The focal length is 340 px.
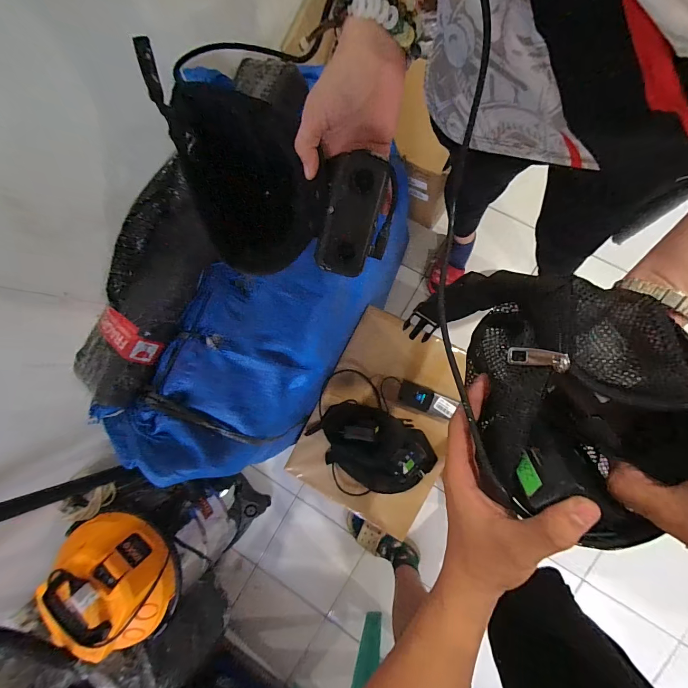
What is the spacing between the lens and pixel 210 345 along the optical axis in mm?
617

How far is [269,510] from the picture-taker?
1.19 metres

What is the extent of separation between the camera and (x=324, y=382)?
91.9 cm

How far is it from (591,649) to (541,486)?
500 mm

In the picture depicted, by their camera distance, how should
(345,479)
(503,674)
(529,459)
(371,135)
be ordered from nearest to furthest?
(529,459) < (371,135) < (503,674) < (345,479)

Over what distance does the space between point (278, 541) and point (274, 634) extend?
309 millimetres

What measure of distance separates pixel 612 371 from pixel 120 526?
972 millimetres

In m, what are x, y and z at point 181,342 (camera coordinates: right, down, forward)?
(-0.293, -0.003, 0.613)

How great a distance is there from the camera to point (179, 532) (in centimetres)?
84.3

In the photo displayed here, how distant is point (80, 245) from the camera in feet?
2.25

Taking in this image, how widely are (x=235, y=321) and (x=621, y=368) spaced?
21.65 inches

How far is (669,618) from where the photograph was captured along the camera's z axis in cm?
99.9

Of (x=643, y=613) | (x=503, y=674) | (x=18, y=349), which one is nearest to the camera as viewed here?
(x=18, y=349)

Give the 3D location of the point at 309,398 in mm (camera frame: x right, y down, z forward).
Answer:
(-86, 139, 864)

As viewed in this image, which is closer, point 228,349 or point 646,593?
point 228,349

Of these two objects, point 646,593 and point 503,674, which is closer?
point 503,674

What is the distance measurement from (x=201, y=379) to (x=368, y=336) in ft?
1.52

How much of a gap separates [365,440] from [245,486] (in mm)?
508

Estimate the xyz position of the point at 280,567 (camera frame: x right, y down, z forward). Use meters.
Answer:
(-0.226, 0.803, 1.221)

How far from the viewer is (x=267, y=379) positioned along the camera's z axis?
0.66 m

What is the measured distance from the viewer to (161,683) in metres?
0.86

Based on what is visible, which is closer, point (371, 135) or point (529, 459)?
point (529, 459)

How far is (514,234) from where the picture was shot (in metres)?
1.11
